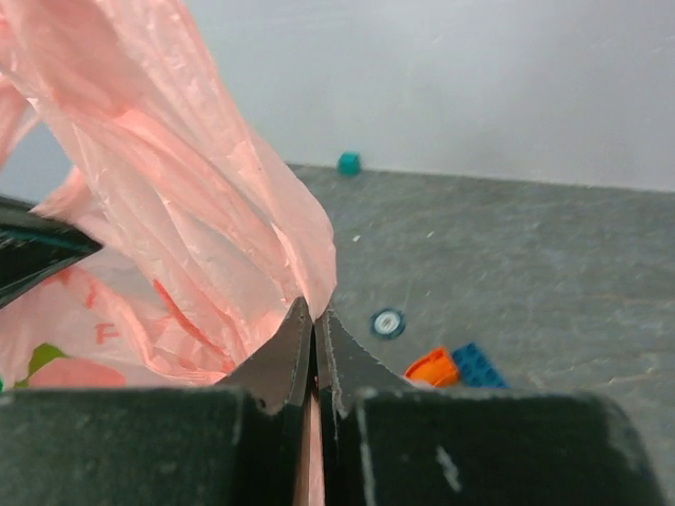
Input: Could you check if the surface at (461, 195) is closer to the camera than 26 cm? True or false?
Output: false
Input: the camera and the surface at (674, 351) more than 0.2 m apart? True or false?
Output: true
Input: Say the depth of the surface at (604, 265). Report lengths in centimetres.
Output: 51.0
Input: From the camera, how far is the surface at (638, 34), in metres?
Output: 0.465
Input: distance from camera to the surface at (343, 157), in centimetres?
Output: 71.7
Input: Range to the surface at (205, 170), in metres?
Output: 0.134
